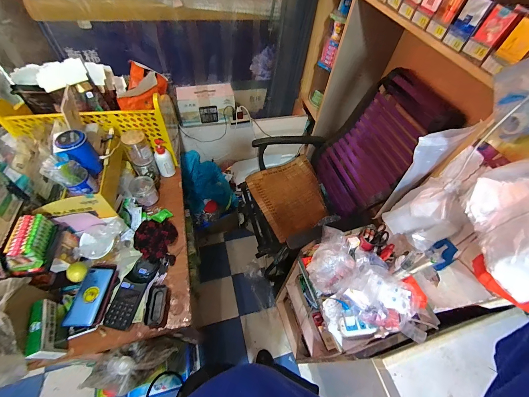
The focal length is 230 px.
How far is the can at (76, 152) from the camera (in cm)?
66.1
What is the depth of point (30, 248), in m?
0.57
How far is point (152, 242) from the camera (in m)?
0.75
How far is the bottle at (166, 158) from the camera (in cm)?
93.9
